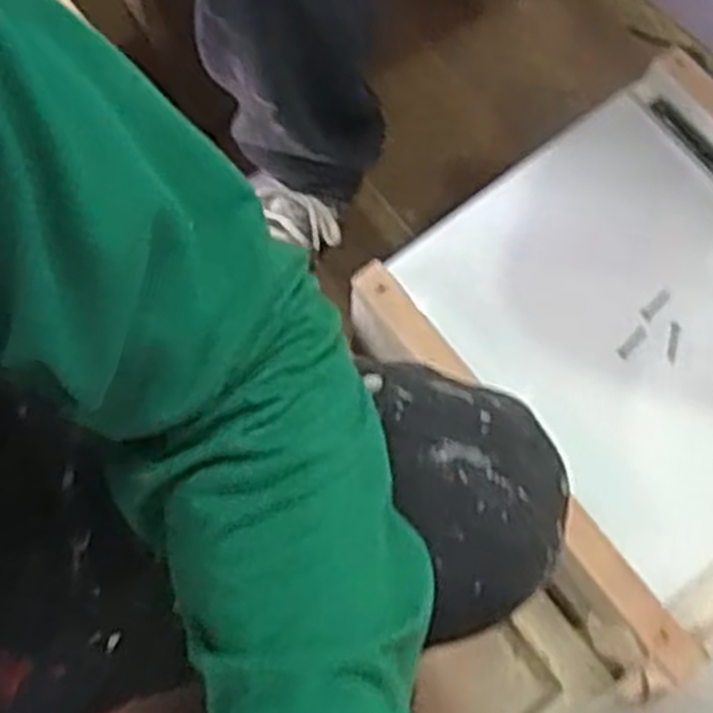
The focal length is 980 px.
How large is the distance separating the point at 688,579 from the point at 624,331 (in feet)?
0.623

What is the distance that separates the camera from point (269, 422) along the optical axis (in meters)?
0.386

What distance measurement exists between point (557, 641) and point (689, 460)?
192mm

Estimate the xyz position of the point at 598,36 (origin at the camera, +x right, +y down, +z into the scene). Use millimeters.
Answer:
(355, -468, 1400)

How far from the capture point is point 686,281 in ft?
2.635

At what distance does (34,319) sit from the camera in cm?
31.5

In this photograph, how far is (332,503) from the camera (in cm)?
38.9

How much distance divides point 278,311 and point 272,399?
0.034m

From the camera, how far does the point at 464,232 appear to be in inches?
32.17

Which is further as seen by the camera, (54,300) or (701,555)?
(701,555)

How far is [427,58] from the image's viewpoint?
1387 mm

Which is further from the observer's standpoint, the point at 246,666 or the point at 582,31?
the point at 582,31

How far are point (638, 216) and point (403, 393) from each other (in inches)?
17.52

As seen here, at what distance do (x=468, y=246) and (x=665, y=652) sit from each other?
0.332 metres

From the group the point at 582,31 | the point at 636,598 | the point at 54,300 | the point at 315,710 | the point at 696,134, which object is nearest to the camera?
the point at 54,300

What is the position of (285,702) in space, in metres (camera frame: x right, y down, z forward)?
(-0.025, 0.121, 0.366)

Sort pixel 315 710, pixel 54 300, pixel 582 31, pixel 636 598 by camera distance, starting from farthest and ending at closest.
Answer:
1. pixel 582 31
2. pixel 636 598
3. pixel 315 710
4. pixel 54 300

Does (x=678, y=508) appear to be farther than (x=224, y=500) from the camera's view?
Yes

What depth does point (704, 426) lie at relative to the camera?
772 mm

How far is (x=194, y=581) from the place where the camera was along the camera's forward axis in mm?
405

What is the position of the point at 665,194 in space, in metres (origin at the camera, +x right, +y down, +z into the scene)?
(0.262, -0.138, 0.828)

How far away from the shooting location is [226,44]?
2.166ft

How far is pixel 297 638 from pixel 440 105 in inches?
44.68
